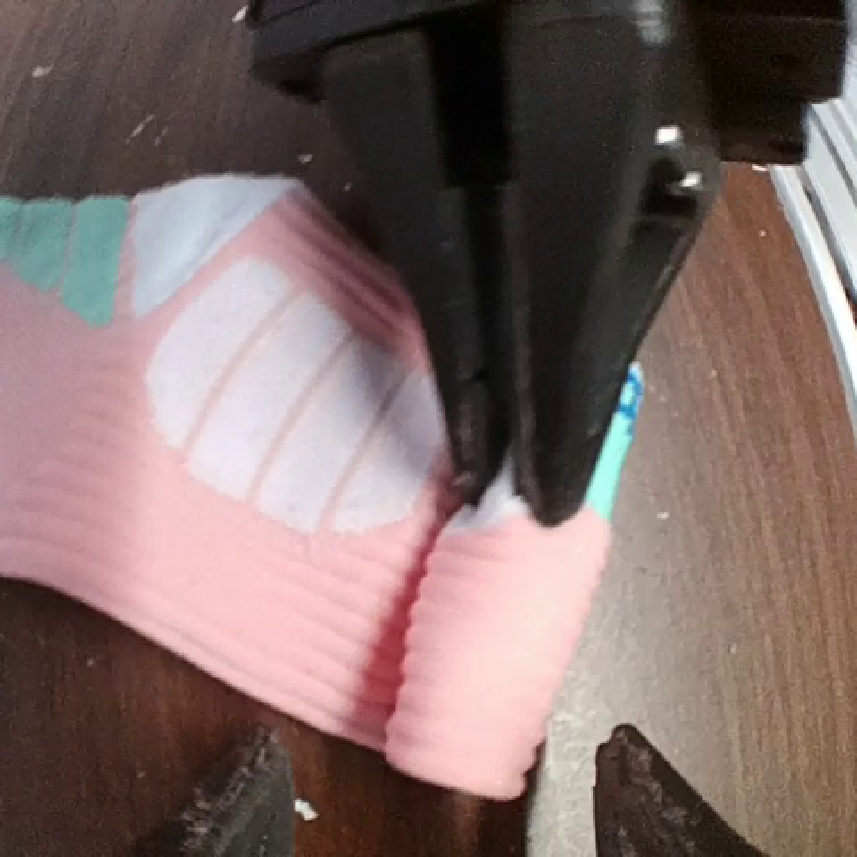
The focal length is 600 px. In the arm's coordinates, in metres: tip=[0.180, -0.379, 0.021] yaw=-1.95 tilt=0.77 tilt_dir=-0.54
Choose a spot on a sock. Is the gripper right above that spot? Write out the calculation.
Sock: at (158, 409)
Where the gripper would land: (443, 757)
Error right in the picture ≈ -0.053 m
Error up in the picture ≈ 0.058 m
Picture right, in the arm's axes = (cos(yaw), sin(yaw)) = (cos(-1.95), sin(-1.95)) = (-0.370, -0.929)
Picture up, in the arm's axes = (-sin(yaw), cos(yaw)) = (0.929, -0.370)
Move = error right × picture right + error up × picture up = -0.053 × (-0.370, -0.929) + 0.058 × (0.929, -0.370) = (0.073, 0.028) m
New position = tip + move = (0.180, -0.379) + (0.073, 0.028) = (0.253, -0.351) m
Length of the move = √(0.073² + 0.028²) = 0.078 m
Lined up (within 0.02 m)? 0.078 ≥ 0.02, so no
